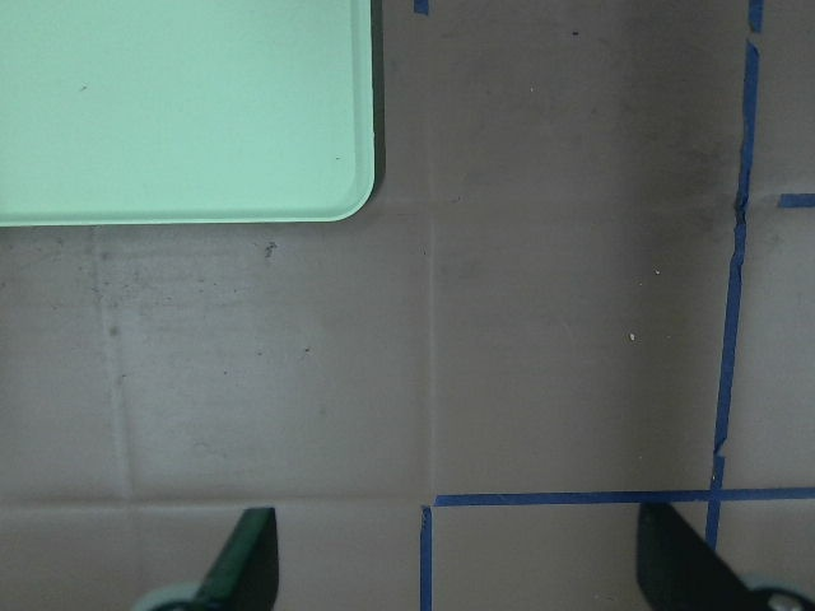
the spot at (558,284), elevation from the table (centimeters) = 0.0
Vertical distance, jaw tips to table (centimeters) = 29.7
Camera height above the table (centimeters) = 44.3
